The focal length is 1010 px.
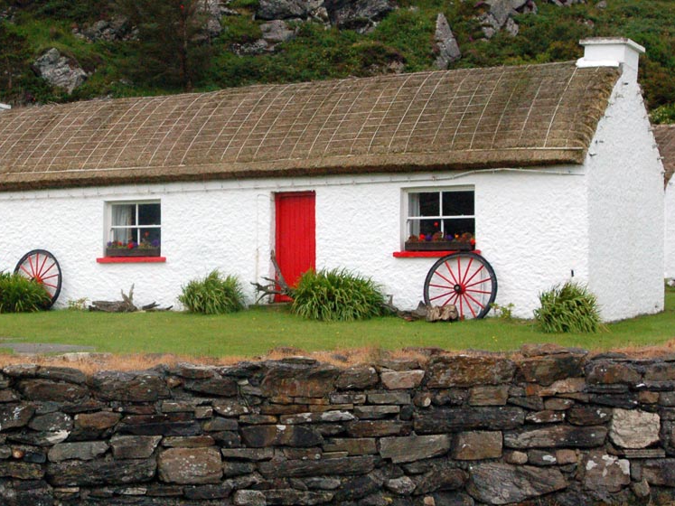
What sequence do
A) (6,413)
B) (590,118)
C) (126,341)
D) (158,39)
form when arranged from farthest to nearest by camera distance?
(158,39) → (590,118) → (126,341) → (6,413)

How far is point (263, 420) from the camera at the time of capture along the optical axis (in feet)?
30.9

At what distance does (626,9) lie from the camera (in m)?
53.8

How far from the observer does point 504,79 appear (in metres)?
18.5

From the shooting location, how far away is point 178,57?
39943 millimetres

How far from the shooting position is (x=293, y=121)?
63.0ft

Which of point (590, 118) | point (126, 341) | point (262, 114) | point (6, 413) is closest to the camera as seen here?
point (6, 413)

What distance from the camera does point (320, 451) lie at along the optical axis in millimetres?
9484

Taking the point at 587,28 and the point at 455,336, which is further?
the point at 587,28

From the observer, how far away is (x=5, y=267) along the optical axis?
67.0 ft

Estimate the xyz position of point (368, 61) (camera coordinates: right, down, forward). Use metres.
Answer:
(1.28, -7.99, 42.06)

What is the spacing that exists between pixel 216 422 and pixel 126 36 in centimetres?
3899

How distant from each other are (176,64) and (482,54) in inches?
525

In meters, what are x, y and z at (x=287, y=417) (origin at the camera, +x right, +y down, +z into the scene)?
(-0.47, 1.55, 9.44)

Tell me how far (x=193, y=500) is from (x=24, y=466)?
159 cm

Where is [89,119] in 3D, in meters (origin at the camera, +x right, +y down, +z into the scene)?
(-5.39, -2.90, 21.71)

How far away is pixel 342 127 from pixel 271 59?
25.5 metres

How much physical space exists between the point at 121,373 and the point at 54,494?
4.18 ft

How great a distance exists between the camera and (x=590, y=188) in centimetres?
1620

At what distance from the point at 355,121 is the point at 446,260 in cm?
332

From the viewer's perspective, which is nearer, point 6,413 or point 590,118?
point 6,413

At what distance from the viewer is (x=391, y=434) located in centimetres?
955

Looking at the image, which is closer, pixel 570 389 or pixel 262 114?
pixel 570 389
